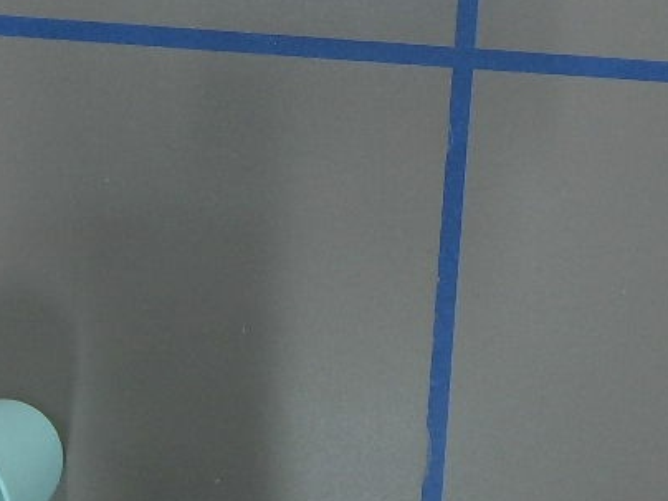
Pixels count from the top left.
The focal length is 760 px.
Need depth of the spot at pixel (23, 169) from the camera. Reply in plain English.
As far as I can tell, the spot at pixel (23, 169) is 37.0 cm from the camera.

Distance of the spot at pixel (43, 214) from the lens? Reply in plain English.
The spot at pixel (43, 214) lies at roughly 37.1 cm from the camera.

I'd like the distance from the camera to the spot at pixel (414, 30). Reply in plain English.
From the viewpoint of this photo, the spot at pixel (414, 30) is 36.5 cm away.

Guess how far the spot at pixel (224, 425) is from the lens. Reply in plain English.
Along the camera's viewing axis, the spot at pixel (224, 425) is 37.5 cm out.

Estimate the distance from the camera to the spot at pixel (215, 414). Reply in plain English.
Seen from the camera, the spot at pixel (215, 414) lies at a depth of 37.5 cm.

